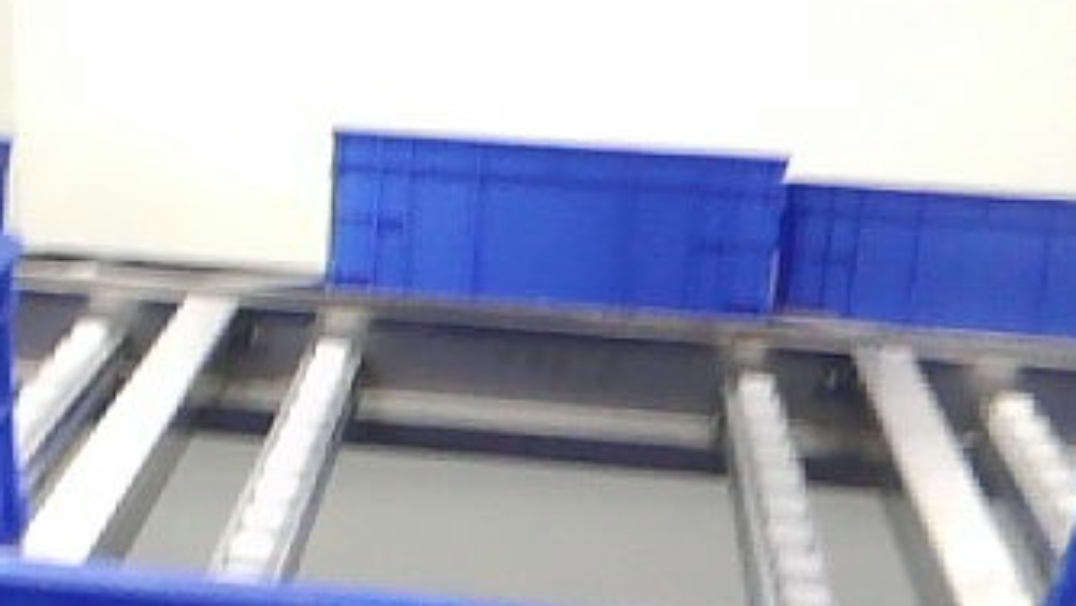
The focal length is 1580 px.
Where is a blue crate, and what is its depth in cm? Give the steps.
Position in the image: (436, 217)
Endpoints: (335, 210), (778, 238)
Span in the image = sqrt((778 - 335)^2 + (238 - 210)^2) = 444 px
Physical span ≈ 41.9 cm
Depth = focal length * physical span / span in the image = 1580 * 41.9 / 444 = 149.1 cm
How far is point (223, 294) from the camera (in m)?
1.172
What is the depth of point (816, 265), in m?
1.804
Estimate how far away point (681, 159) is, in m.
1.474
